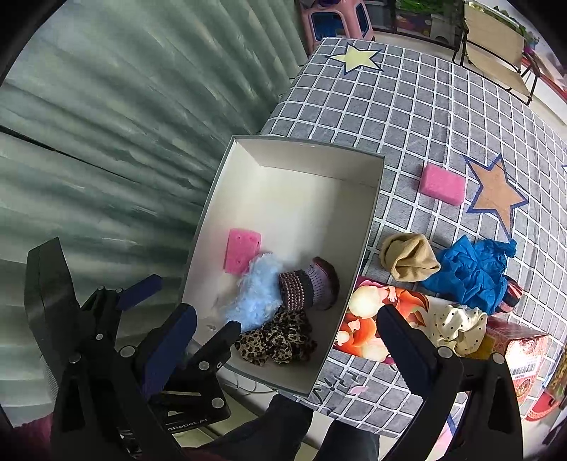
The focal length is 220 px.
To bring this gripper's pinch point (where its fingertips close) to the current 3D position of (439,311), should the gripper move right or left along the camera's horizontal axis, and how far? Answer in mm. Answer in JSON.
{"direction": "right", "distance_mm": 157}

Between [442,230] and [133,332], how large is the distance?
0.931 metres

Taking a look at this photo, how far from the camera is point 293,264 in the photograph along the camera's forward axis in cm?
31.4

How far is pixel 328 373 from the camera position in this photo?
10.81 inches

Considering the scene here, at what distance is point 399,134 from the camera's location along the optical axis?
0.287 meters

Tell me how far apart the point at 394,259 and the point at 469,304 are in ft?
0.391

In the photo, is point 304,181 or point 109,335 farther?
point 304,181

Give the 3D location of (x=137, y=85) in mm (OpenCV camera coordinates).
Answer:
(-390, -413, 364)

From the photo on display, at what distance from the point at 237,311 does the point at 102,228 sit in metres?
0.468

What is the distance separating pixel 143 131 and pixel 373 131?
0.572 metres

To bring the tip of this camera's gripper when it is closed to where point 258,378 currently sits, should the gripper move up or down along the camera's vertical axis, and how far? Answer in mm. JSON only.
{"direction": "down", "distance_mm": 120}

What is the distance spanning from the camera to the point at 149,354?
0.063 m

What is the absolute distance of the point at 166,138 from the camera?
0.547 m

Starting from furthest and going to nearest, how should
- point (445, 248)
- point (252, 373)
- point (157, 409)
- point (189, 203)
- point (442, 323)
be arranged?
point (189, 203), point (445, 248), point (252, 373), point (442, 323), point (157, 409)

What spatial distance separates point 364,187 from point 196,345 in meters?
0.315

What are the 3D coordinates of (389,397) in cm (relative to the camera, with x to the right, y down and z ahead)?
(15.3, 22.9, 23.5)

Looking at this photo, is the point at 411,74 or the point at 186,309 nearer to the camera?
the point at 186,309

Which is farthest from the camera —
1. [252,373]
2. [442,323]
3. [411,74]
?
[411,74]

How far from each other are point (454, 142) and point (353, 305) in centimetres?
31.3

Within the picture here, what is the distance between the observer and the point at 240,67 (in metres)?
0.640

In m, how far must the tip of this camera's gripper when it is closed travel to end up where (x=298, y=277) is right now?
0.131

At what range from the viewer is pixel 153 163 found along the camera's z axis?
542 mm

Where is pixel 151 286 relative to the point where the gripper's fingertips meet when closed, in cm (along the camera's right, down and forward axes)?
(-13.6, 0.9, 6.0)

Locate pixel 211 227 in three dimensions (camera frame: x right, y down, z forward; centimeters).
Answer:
(-10.0, -2.0, 28.4)

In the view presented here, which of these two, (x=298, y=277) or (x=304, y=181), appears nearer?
(x=298, y=277)

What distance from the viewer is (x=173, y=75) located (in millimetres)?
447

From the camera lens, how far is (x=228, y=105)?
2.243 ft
